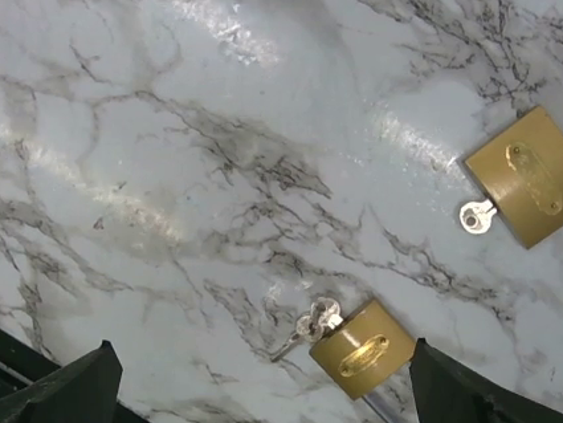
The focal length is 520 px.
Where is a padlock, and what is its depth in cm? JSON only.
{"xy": [370, 345], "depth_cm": 33.2}
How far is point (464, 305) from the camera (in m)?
0.335
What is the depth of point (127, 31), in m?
0.313
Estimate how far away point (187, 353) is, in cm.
36.3
